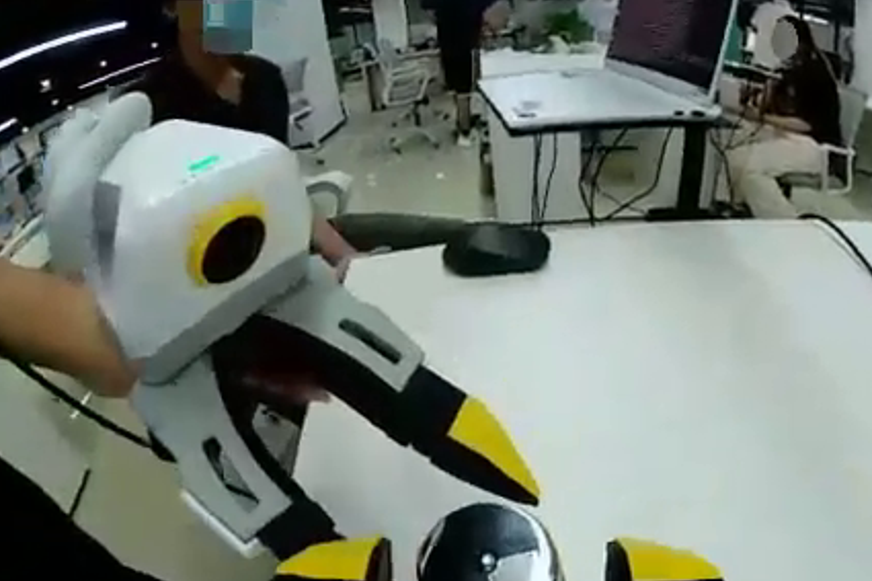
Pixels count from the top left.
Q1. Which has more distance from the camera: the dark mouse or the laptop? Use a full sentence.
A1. Of the laptop and the dark mouse, the more distant from the viewpoint is the laptop.

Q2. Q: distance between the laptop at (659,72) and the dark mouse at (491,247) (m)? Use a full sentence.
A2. The actual distance between the laptop at (659,72) and the dark mouse at (491,247) is close to 0.389 metres.

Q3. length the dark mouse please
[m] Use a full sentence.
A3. A ruler laid along the dark mouse would read about 0.097 metres.

